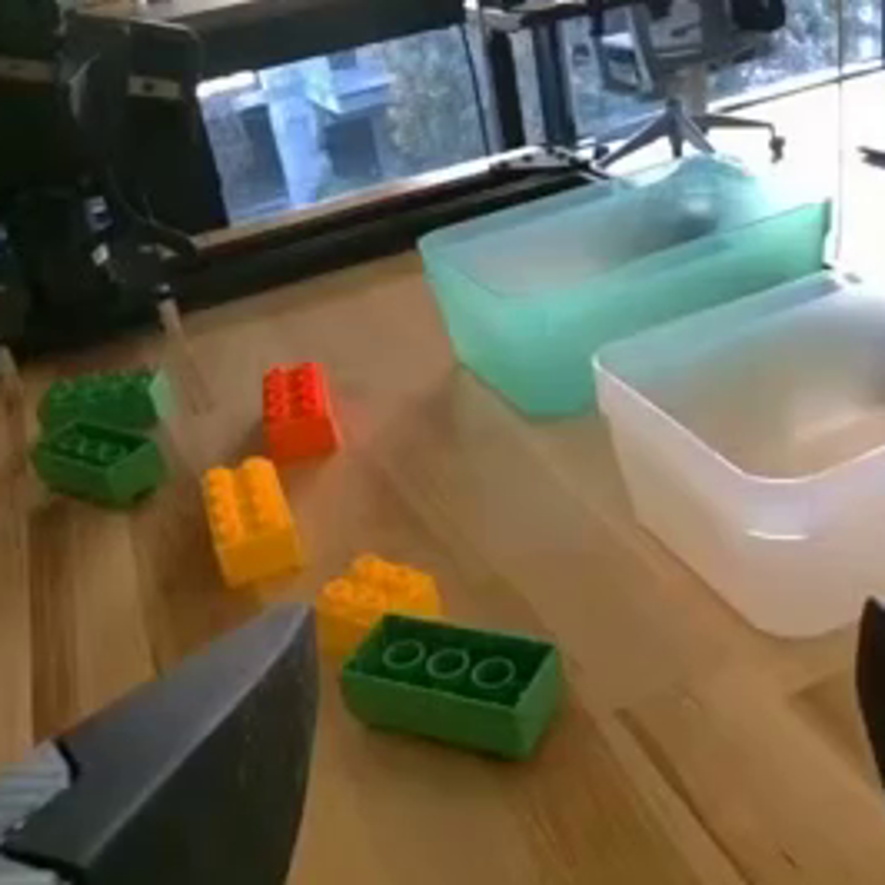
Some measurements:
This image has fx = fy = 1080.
> Tell me if the green brick at (457, 687) would slide into a 80 mm opening without touching the sides. Write 1 for yes and 0 for no.
1
> What would the green brick at (457, 687) measure tip to tip? Answer in mm. No need to be exact. Leave out the unit.
66
> Which one is farther, camera-wise: the green brick at (457, 687) or the teal bin at (710, 257)?
teal bin
> I need the actual distance from the green brick at (457, 687) to the teal bin at (710, 257), not the on-screen one. Answer in mm. No need to be exact. Leave out the unit.
273
